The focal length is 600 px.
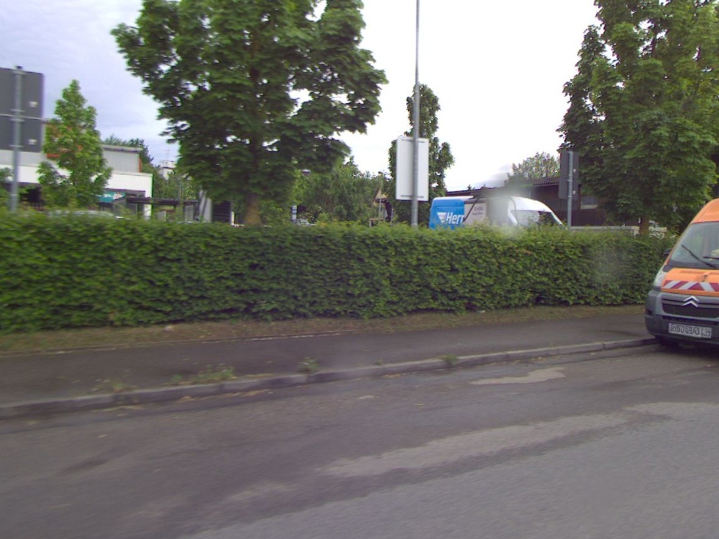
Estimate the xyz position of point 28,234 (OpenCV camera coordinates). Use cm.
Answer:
(-435, -45, 802)

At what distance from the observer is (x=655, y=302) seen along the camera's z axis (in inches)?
359

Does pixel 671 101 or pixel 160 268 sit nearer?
pixel 160 268

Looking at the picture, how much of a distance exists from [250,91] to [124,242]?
3114 millimetres

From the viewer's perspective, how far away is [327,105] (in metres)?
8.62

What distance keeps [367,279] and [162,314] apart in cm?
342

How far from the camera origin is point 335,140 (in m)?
9.01

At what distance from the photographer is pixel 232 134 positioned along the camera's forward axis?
9.02 m

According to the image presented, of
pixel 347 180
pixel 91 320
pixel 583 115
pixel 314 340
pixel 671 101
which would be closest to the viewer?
pixel 91 320

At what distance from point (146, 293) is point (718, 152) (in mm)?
13692

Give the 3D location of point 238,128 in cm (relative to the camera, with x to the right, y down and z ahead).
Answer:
(-200, -225, 991)

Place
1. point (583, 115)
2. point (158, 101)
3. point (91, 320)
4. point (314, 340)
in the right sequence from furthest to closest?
1. point (583, 115)
2. point (314, 340)
3. point (158, 101)
4. point (91, 320)

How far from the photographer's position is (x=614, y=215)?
15363 mm

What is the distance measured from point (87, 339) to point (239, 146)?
3304 millimetres

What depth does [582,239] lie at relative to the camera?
1303cm

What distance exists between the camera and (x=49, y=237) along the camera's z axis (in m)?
8.14

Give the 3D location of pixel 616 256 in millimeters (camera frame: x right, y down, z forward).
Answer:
(5906, -304, 13653)

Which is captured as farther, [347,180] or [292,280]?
[347,180]

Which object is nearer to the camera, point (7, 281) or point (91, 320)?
point (7, 281)

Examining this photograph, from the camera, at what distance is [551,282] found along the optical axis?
12.7 m

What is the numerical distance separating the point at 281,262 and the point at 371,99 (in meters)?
2.88

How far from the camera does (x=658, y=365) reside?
25.7 feet

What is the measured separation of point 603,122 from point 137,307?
11.0m
